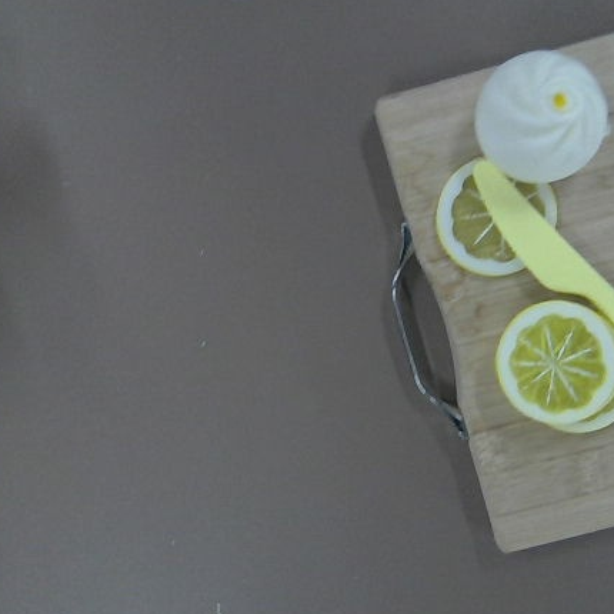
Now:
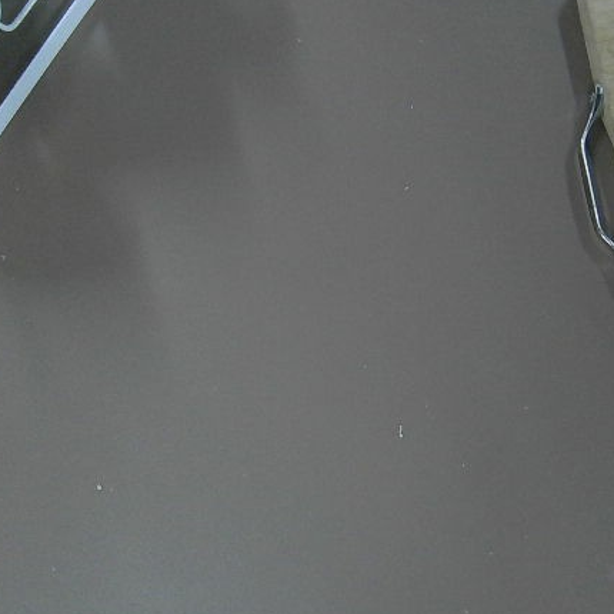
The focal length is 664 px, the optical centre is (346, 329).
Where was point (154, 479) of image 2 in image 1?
out of view
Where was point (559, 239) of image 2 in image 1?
[379, 394]
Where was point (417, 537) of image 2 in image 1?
out of view
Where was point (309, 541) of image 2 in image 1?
out of view
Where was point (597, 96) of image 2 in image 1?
[408, 235]
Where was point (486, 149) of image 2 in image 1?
[291, 298]
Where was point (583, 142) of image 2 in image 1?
[397, 285]
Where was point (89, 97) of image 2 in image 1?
out of view
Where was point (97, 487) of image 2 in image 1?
out of view
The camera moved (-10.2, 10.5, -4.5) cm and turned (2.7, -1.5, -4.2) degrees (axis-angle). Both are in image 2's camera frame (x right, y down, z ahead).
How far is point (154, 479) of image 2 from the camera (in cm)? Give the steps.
Same point in image 1: out of view, so can't triangulate
Estimated depth ≈ 40.5 cm
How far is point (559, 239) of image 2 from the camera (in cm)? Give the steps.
Same point in image 1: (379, 394)
Lens distortion: small
Without the rotation = (379, 394) rotated by (-2.7, 1.5, 4.2) degrees = (391, 429)
Parallax in y = 429 − 239 = 190 px
Pixels from centre = 429 − 329 = 100 px
Depth = (focal length × move down − pixels from centre × move ahead) / parallax = (664 × 10.5 − 100 × (-4.5)) / 190 = (6972 − (-450)) / 190 = 7422 / 190 = 39.1 cm
